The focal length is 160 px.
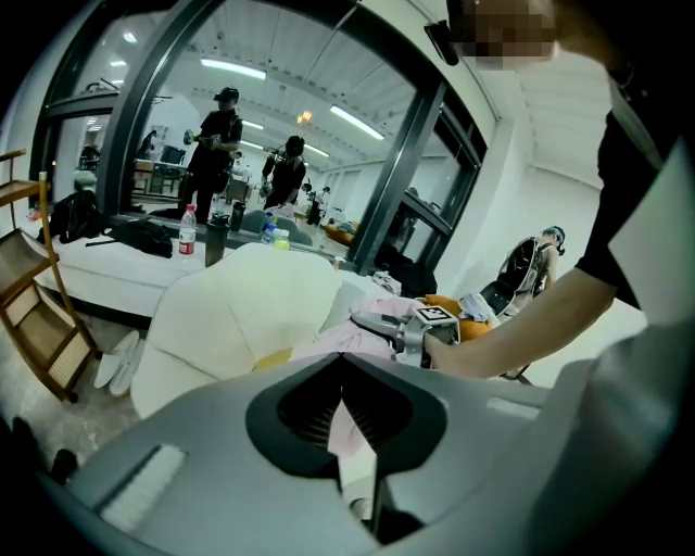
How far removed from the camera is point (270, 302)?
19.38 inches

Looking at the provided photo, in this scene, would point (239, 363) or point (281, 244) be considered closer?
point (239, 363)

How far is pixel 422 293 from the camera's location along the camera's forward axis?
3.696ft

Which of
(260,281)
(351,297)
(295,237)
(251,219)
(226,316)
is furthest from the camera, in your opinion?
(295,237)

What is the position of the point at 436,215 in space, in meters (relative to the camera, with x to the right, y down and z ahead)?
(0.759, -0.526, 1.245)

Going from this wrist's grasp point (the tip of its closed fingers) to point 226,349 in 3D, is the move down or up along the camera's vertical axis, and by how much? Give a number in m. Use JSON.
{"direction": "down", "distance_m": 0.146}

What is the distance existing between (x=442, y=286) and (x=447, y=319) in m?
1.473

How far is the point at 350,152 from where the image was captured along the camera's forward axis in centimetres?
430.4

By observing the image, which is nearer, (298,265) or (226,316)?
(226,316)

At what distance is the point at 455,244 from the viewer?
55.20 inches

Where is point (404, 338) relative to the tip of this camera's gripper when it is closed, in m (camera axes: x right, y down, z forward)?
(0.078, 0.037, 0.118)

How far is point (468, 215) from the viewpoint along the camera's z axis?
4.270ft

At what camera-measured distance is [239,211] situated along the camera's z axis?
0.946 metres

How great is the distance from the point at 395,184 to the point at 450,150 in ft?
2.766

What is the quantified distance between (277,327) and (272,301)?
93 mm

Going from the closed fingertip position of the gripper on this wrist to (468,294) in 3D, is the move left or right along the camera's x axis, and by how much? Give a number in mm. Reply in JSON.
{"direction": "right", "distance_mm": 613}

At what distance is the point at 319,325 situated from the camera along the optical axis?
0.605 meters

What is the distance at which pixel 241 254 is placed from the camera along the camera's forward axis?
444 mm

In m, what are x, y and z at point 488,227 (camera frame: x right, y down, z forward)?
(1.351, -0.477, 1.247)

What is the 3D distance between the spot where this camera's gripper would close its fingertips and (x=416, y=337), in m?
0.149

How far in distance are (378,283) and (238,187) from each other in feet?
15.901

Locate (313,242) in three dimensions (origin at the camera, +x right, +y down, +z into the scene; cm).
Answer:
(-31.7, -33.3, 153.7)

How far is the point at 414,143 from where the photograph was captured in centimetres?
87.7

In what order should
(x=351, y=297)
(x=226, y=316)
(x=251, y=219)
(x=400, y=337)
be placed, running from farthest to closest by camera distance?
(x=251, y=219), (x=351, y=297), (x=226, y=316), (x=400, y=337)

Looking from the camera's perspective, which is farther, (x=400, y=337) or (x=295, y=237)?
(x=295, y=237)

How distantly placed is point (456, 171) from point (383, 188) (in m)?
1.021

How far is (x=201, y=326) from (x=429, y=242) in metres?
1.859
